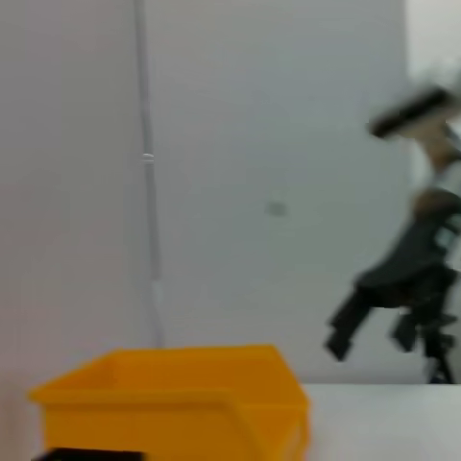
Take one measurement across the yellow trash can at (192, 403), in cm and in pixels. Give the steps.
Physical size ≈ 24.9 cm
Opposite edges: (39, 403), (308, 403)
Apparent size = 308 − 39 = 269 px
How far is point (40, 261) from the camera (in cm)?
67.8
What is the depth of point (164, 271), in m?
0.923
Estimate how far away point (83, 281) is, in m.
0.749
